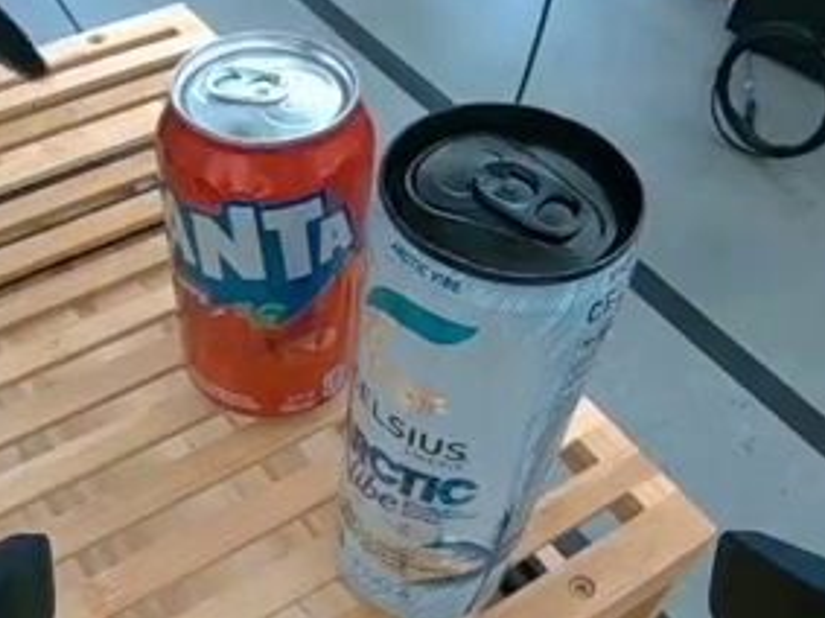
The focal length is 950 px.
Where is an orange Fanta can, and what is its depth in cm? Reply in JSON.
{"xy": [263, 225], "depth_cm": 26.8}
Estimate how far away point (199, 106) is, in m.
0.26
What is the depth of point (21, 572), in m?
0.10
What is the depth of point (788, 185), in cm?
199.0
